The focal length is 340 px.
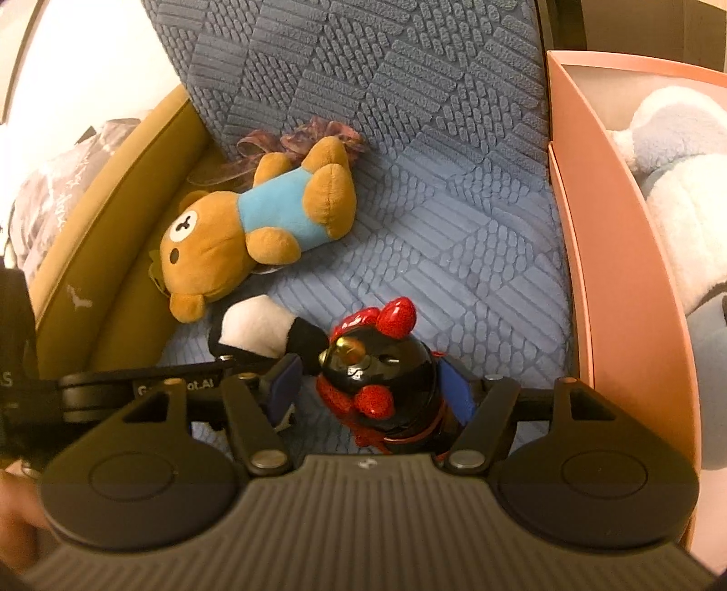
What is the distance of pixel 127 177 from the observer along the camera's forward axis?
256 mm

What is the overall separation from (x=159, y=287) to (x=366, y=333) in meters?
0.272

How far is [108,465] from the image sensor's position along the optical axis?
4.5 centimetres

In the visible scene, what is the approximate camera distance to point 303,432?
20.6 cm

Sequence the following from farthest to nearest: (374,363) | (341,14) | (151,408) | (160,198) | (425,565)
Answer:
(160,198) → (341,14) → (374,363) → (151,408) → (425,565)

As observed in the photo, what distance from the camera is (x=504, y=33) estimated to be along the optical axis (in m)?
0.168

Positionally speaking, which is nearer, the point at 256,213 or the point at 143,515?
the point at 143,515

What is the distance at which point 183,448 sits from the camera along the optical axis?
0.055m

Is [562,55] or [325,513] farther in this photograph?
[562,55]

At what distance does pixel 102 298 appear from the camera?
25.2 cm

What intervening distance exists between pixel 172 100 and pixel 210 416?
0.393 m

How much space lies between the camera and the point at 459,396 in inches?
4.18

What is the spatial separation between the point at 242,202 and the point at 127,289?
0.521 feet

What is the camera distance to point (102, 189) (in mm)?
246

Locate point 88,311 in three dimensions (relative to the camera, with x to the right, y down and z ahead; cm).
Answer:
(-26.7, 1.2, 23.6)

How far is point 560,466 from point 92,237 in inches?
14.15

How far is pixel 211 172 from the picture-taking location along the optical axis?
34.1 cm

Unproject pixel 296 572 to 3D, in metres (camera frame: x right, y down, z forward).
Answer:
(-0.010, 0.038, 0.035)

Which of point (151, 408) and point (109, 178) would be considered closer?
point (151, 408)

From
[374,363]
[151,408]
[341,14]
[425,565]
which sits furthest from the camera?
[341,14]

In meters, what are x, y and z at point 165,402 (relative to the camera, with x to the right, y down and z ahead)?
(-0.054, 0.027, 0.074)

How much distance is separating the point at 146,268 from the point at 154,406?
0.291 meters

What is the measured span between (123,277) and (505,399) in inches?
13.78
